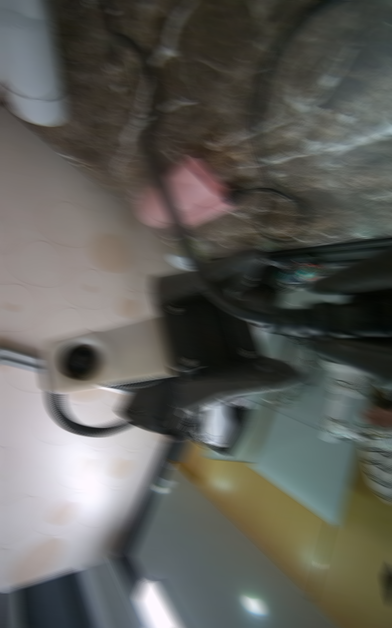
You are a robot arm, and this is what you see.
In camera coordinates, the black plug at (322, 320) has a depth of 7.9 cm.
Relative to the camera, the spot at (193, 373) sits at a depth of 16.5 cm.
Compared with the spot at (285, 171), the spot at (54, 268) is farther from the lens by 20.6 cm.
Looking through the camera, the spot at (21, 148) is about 45.7 cm away.
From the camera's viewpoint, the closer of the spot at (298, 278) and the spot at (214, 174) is the spot at (214, 174).
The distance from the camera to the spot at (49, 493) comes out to 56.3 cm.
